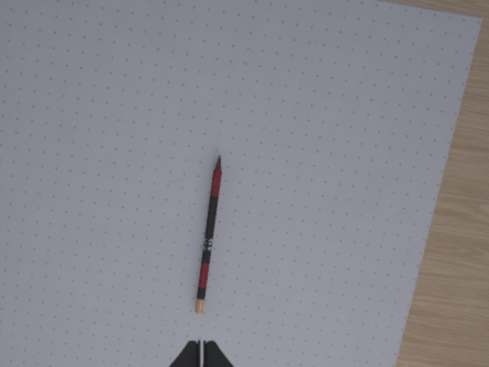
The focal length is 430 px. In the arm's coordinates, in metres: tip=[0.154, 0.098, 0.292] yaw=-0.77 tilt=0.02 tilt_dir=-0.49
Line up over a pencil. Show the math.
Pencil: at (209, 237)
Spot straight below the gripper: (196, 230)
Gap right in the image ≈ 0.011 m
Gap up in the image ≈ -0.004 m
Image right, in the arm's axes = (cos(yaw), sin(yaw)) = (cos(-0.77), sin(-0.77)) = (0.718, -0.696)
Image up, in the arm's axes = (-sin(yaw), cos(yaw)) = (0.696, 0.718)
Move = gap right · image right + gap up · image up = 0.011 · (0.718, -0.696) + (-0.004) · (0.696, 0.718) = (0.005, -0.011) m
Goal = tip + move = (0.154, 0.098) + (0.005, -0.011) = (0.159, 0.087) m
Length of the move = √(0.005² + (-0.011)²) = 0.012 m
Lined up before moving (within 0.02 m)? 0.012 < 0.02, so yes
